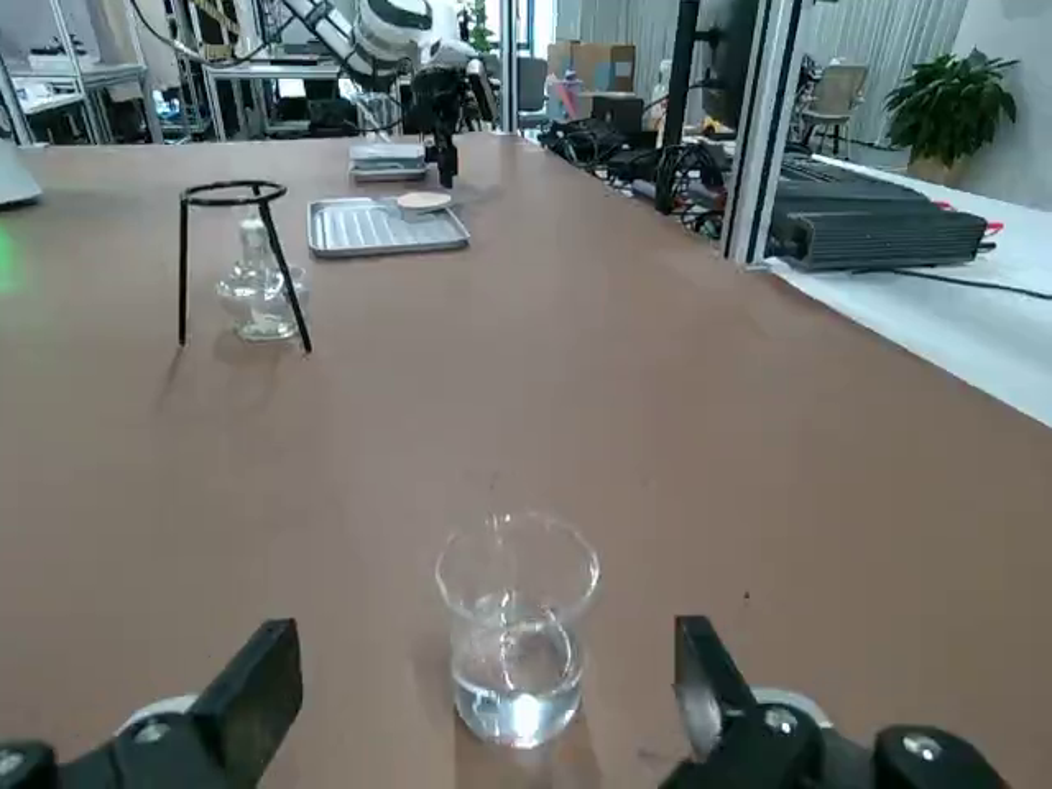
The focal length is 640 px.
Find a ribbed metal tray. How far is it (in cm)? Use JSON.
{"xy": [352, 226], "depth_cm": 87.0}
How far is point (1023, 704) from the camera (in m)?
0.26
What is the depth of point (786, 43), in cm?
63.8
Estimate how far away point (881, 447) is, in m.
0.43
